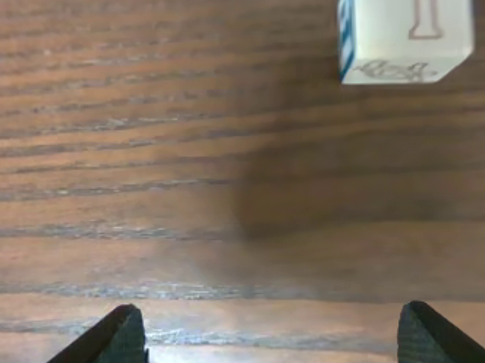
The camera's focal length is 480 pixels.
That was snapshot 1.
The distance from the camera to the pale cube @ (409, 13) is 11.8 centimeters.
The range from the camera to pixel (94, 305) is 15.1 centimeters.
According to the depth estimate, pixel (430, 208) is 14.5 centimeters from the camera.
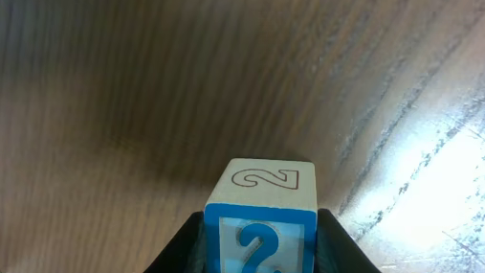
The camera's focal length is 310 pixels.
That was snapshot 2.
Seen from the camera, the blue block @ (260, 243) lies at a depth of 8.1 centimeters.
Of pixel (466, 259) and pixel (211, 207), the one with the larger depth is pixel (466, 259).
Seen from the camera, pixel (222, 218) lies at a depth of 8.1 centimeters.
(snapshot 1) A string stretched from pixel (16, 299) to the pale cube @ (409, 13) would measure 14.3 centimeters.
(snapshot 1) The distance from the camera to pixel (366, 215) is 14.6 centimeters.
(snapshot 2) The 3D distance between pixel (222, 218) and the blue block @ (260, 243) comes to 1.2 centimeters.
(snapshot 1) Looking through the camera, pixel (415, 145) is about 14.6 centimeters away.
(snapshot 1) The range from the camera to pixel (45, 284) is 15.3 centimeters.
